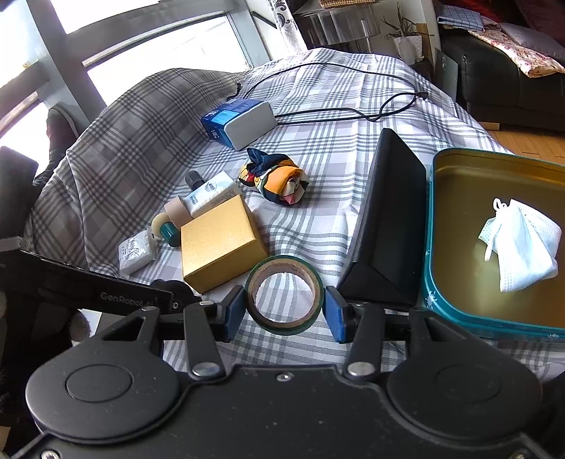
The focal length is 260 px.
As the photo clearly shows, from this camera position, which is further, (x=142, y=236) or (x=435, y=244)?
(x=142, y=236)

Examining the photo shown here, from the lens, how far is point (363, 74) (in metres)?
0.530

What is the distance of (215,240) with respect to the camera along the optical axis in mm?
257

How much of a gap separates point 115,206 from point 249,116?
273mm

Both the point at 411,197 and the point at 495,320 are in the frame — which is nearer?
the point at 495,320

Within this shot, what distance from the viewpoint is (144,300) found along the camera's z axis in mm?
124

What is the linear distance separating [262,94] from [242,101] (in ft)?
0.591

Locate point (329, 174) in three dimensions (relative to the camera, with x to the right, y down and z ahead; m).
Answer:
(0.056, -0.069, 0.318)

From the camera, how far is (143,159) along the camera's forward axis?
41.6 cm

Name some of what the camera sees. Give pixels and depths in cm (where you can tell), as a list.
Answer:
- green tape roll (284, 294): 22.7 cm
- black box lid (388, 226): 17.3 cm
- teal tin (428, 247): 17.6 cm
- white face mask (522, 243)

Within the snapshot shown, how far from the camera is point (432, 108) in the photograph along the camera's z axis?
36.5 centimetres

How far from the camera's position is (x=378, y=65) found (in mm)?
556

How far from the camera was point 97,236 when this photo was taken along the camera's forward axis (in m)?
0.325

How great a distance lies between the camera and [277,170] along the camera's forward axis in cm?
28.7

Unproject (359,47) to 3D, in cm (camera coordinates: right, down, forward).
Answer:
(28.9, -70.8, 81.4)

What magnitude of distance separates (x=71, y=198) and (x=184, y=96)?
1.105 ft

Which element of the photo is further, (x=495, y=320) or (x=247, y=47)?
(x=247, y=47)

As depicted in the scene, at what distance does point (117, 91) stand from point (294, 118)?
2.085ft
